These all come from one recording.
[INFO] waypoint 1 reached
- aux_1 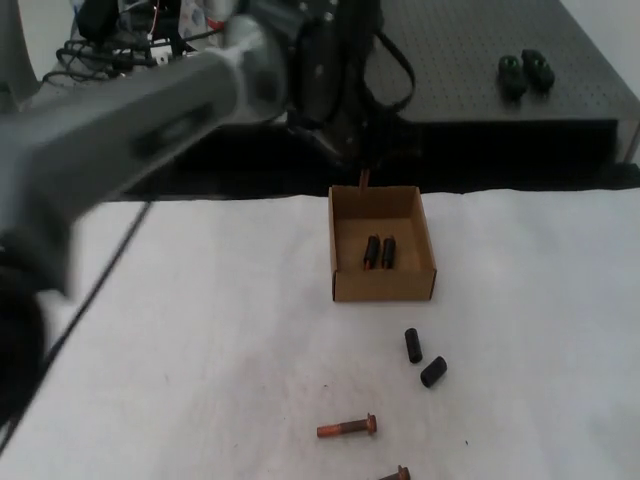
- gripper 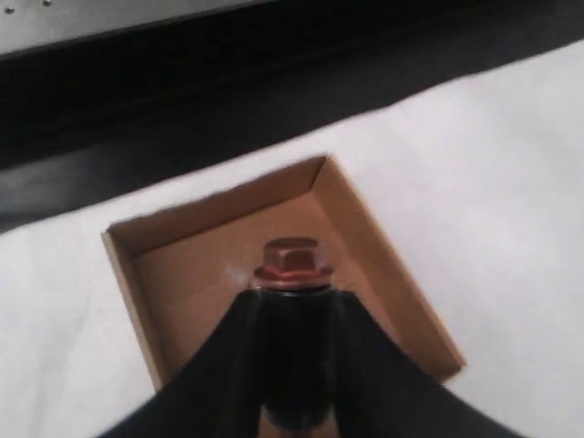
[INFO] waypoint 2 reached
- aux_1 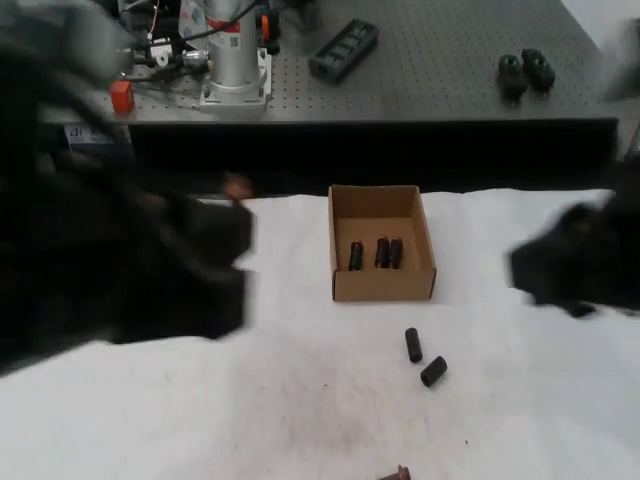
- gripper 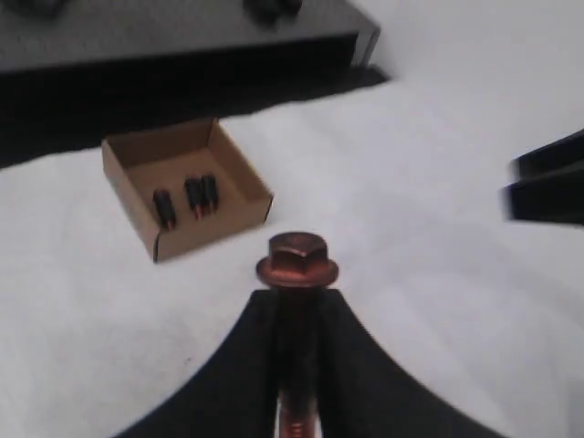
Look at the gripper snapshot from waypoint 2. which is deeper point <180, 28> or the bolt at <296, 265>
point <180, 28>

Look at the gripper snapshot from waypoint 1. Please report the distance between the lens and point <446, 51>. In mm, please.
about 392 millimeters

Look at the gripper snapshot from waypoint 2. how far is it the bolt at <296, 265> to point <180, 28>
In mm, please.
about 698 millimeters

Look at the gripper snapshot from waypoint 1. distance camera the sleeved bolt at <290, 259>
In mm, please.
about 105 millimeters

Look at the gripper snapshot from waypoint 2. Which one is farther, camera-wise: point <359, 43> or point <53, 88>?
point <359, 43>

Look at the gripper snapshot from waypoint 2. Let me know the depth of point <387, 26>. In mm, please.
about 910 millimeters

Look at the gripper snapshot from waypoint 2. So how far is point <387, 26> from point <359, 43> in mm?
about 67 millimeters

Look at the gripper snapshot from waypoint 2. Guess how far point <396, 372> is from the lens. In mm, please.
about 79 millimeters

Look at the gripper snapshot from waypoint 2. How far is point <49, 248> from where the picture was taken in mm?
about 478 millimeters

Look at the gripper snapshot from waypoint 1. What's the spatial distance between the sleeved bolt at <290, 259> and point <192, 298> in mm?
about 179 millimeters

